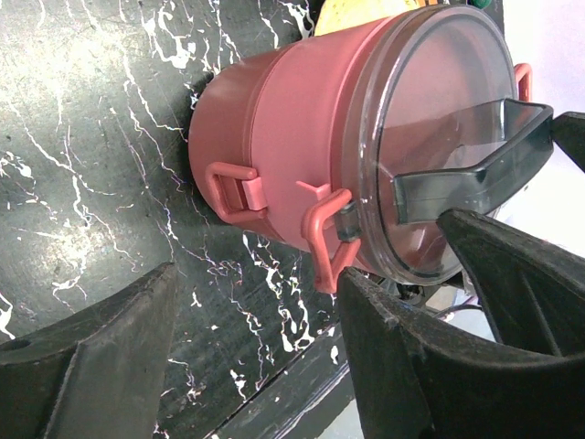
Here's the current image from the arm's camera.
**From the camera's view, which side of the gripper, right or left, is opposite the side the dark handle at <475, 187> is on?**
Left.

**If the photo were mistakenly rotated 180 degrees and then flipped left-to-right, which side of centre would the lid at <438, 119> be on, left or right?**
Right.

**Which direction, left or right, would you tug the dark handle at <475, 187> to get it farther from the middle of the image?**
Right.

**Panning which way, left or right, would be a mistake if you want the lid at <438, 119> centred in the shot?**
Left.

